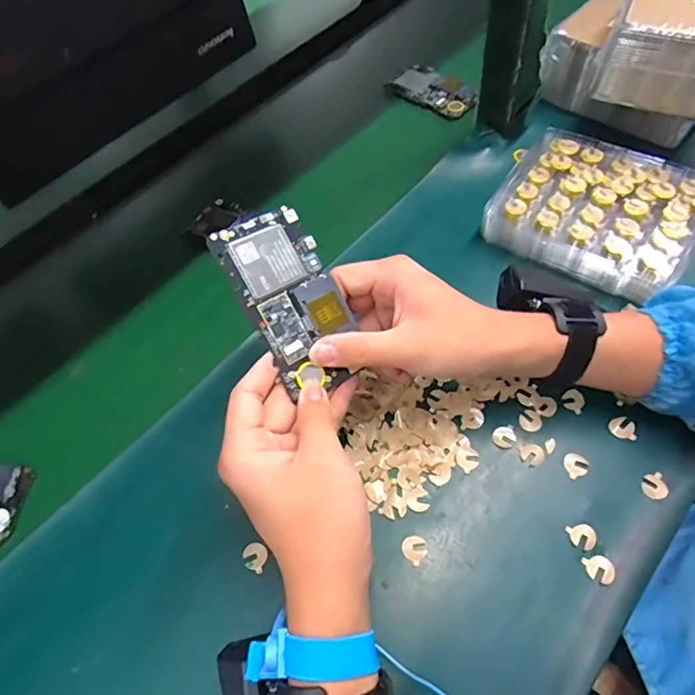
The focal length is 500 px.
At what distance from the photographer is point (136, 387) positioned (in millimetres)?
488

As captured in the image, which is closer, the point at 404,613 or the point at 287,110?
the point at 404,613

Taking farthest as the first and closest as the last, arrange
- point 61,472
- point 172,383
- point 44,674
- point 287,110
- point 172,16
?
point 287,110
point 172,16
point 172,383
point 61,472
point 44,674

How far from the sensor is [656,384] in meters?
0.353

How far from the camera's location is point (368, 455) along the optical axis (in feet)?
1.298

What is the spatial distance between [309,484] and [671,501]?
27.0cm

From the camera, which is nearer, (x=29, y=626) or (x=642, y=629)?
(x=29, y=626)

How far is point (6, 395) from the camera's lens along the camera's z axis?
0.668m

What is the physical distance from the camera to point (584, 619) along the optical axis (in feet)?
1.077

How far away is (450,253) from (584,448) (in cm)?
23.0

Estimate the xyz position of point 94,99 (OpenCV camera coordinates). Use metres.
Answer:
(-0.294, -0.289, 0.583)

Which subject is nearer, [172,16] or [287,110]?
[172,16]

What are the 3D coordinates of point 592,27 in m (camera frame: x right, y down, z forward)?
(0.279, -0.365, 0.570)

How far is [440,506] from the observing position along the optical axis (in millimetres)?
374

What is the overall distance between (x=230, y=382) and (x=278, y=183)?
0.535 meters

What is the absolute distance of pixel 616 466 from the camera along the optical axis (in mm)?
376

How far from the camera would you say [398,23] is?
0.760 metres

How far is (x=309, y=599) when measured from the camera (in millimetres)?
267

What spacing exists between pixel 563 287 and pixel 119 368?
44.0 centimetres

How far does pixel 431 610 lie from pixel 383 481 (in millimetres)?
92

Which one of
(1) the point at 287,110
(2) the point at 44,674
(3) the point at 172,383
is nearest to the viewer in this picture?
(2) the point at 44,674

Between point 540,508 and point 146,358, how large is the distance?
1.260 feet

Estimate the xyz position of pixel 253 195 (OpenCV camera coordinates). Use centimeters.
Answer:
(-16.1, -26.2, 86.1)
